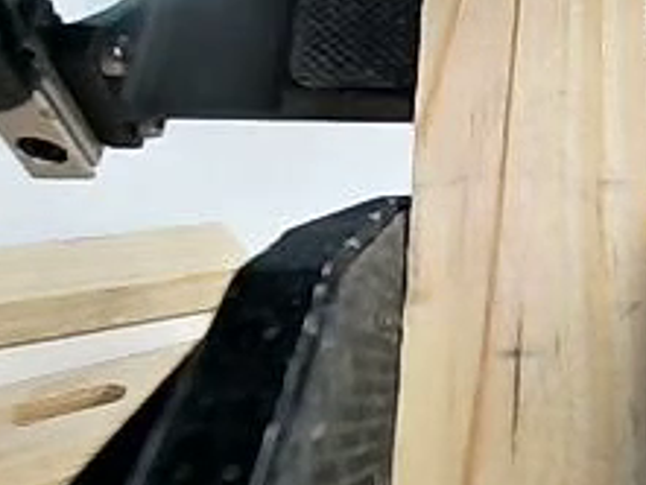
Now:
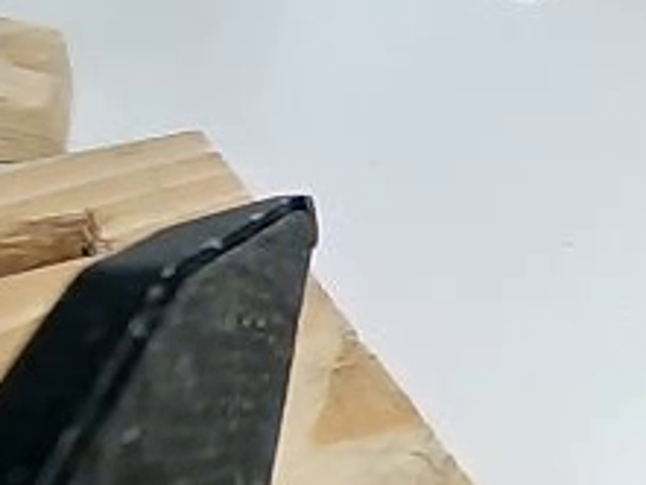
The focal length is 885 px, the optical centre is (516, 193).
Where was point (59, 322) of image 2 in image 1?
on the gripper
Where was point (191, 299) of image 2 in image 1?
on the gripper
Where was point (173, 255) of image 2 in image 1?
on the gripper
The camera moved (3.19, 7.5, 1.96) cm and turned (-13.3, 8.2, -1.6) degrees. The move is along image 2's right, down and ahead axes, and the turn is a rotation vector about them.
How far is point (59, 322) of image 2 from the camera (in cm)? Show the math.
In image 1: it moves with the camera, so can't triangulate
Estimated depth ≈ 6.7 cm
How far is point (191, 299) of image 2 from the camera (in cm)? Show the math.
In image 1: it moves with the camera, so can't triangulate
Estimated depth ≈ 7.2 cm
